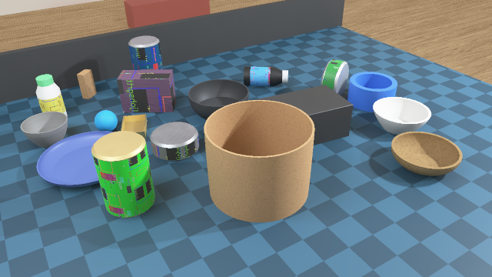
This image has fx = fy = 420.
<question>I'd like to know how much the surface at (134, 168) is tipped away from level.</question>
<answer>approx. 90°</answer>
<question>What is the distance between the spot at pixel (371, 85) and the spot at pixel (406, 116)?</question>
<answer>approx. 128mm</answer>
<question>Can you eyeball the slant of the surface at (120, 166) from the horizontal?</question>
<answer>approx. 90°</answer>
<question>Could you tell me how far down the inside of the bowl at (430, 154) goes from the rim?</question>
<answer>approx. 29mm</answer>
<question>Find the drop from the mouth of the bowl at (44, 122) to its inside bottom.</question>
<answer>approx. 39mm</answer>
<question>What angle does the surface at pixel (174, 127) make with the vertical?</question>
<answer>approx. 90°</answer>
